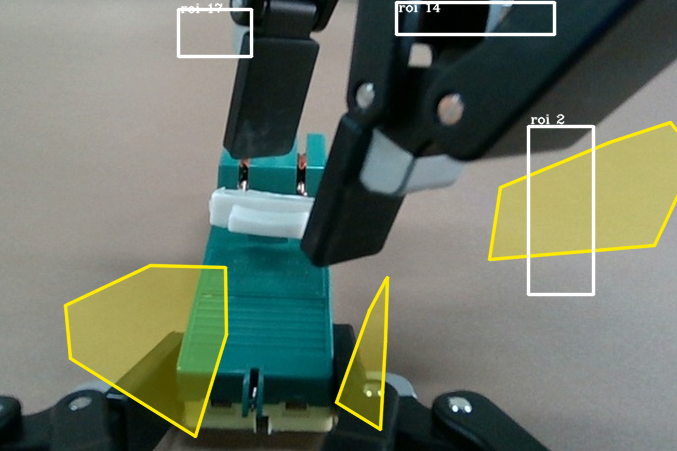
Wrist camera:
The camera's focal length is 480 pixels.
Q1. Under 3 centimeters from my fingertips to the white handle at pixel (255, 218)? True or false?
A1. False.

